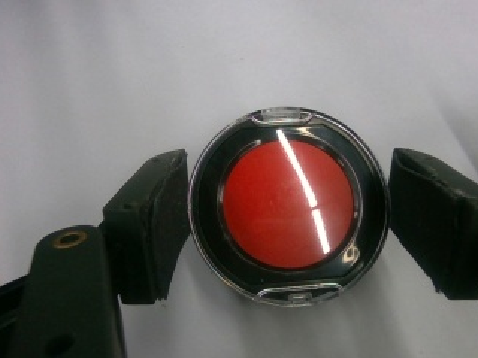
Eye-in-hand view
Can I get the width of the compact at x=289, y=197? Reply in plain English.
That'd be about 54 mm.
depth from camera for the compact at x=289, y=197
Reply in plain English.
The compact at x=289, y=197 sits about 88 mm away.
